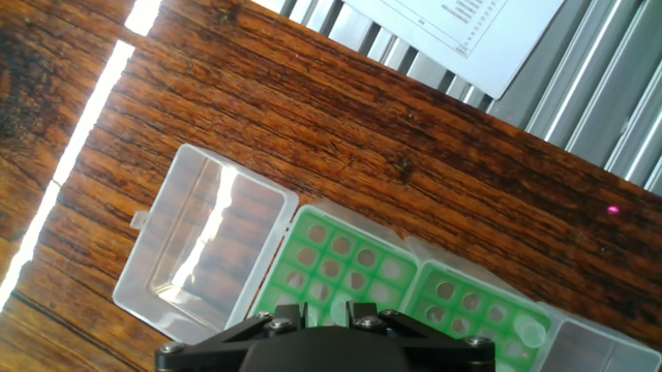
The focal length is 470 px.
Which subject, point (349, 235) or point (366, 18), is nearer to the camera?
point (349, 235)

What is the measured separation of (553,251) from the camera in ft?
1.386

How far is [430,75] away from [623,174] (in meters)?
0.193

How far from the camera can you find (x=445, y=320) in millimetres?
297

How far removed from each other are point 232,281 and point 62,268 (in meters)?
0.165

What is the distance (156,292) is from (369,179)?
0.203 metres

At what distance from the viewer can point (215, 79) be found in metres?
0.431

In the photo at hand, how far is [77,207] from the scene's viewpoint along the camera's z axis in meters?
0.443

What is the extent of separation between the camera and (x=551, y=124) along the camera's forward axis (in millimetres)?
420

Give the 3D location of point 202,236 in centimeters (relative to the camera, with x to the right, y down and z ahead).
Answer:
(-12.2, 5.0, 43.2)

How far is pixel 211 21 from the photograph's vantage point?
1.408 ft

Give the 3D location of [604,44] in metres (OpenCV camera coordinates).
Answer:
(0.240, -0.121, 0.416)

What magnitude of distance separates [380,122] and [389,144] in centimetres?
2.2

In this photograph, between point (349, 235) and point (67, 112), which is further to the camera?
point (67, 112)

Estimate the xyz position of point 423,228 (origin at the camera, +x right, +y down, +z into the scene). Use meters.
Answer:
(0.082, 0.043, 0.428)

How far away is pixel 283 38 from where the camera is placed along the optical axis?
42.7 centimetres

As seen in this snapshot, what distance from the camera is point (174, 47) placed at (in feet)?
1.417

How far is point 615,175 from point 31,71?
0.543 meters

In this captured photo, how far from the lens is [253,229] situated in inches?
16.95

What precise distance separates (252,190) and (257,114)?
0.071 m

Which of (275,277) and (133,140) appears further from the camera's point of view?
(133,140)
